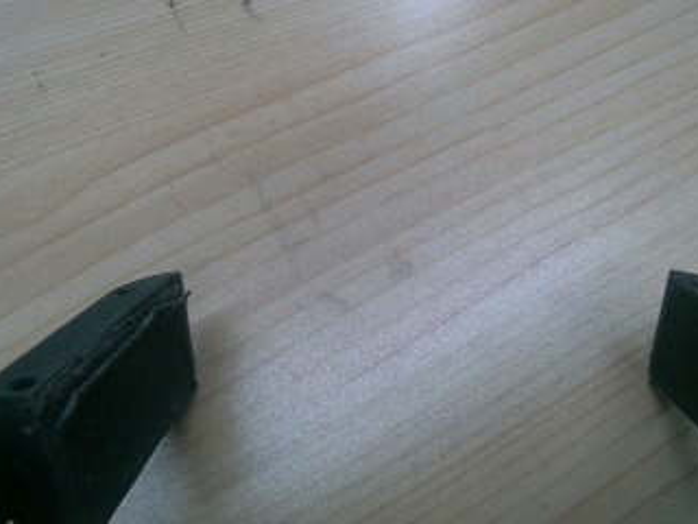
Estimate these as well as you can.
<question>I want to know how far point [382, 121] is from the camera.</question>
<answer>12.7 centimetres</answer>
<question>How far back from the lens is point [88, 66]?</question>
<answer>14.0 centimetres</answer>
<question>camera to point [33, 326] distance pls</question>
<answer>10.8 centimetres</answer>
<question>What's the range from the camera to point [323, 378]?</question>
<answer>9.9 centimetres</answer>
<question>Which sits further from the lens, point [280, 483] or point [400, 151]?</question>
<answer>point [400, 151]</answer>
